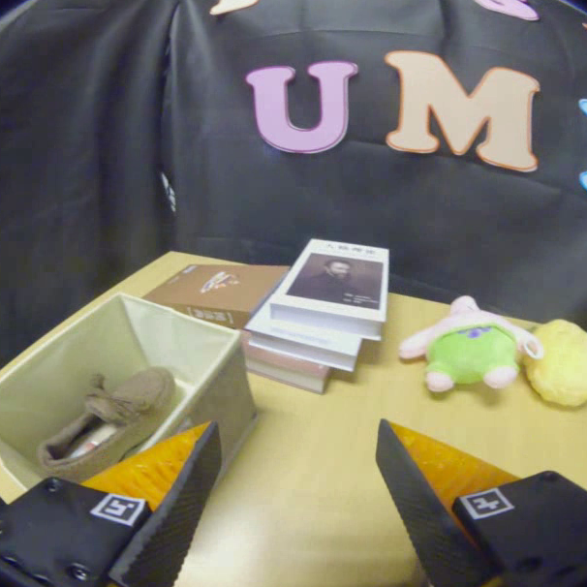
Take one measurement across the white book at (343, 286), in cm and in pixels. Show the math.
Physical size ≈ 16.8 cm
Edges: (286, 275), (386, 295)
Size in the image = √((386 - 286)² + (295 - 275)²) = 102 px
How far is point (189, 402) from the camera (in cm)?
22.9
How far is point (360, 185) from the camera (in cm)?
74.5
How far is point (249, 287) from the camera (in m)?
0.561
